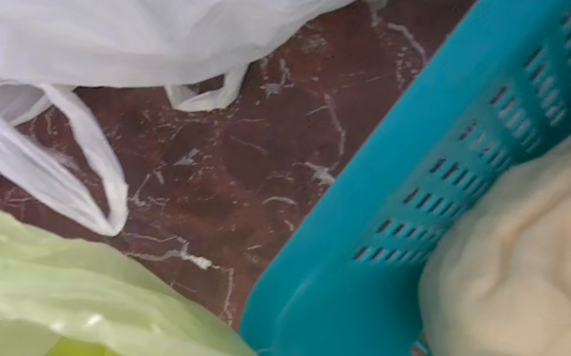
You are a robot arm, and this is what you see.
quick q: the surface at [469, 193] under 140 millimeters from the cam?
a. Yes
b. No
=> b. No
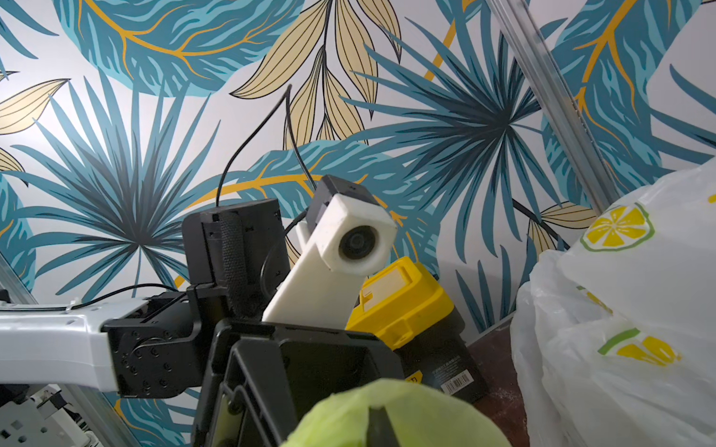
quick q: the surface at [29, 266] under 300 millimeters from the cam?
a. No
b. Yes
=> a. No
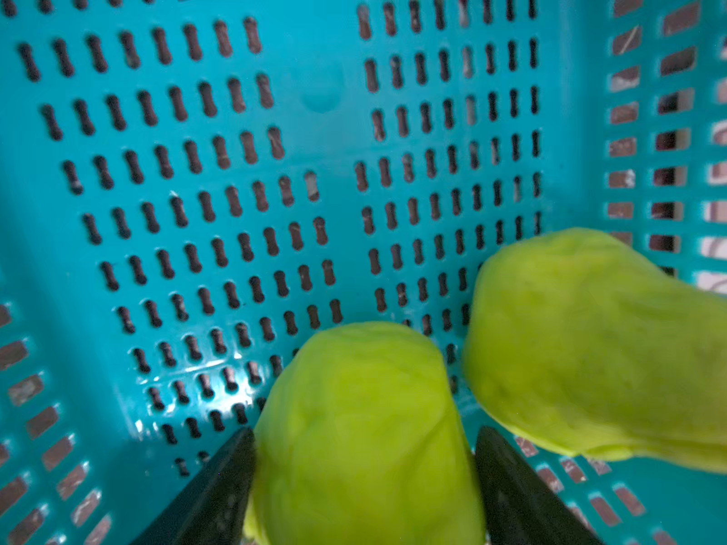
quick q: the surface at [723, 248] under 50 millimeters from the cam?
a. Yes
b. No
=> b. No
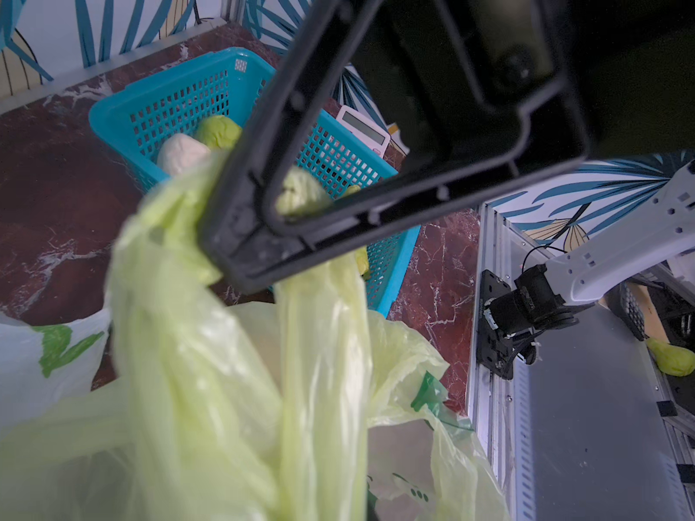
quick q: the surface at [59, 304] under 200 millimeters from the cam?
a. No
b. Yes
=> a. No
